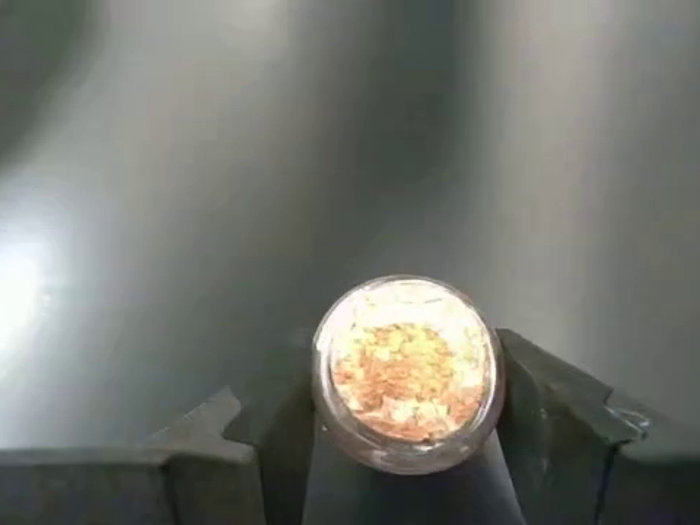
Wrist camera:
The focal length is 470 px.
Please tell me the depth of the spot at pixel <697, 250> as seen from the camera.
16.3 centimetres

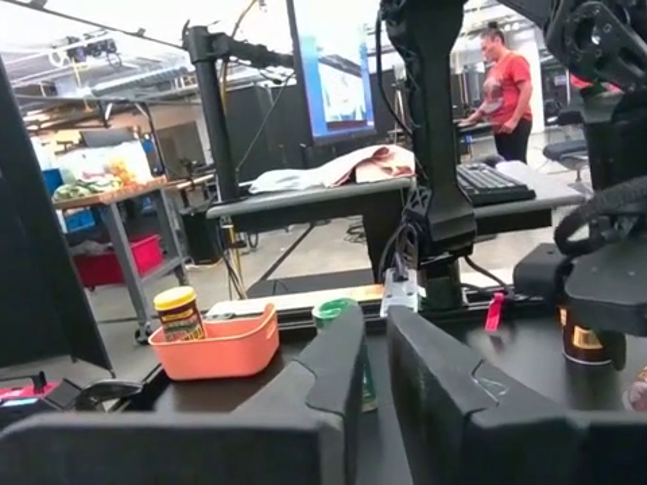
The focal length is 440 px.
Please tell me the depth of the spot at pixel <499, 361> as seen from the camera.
45.7 centimetres

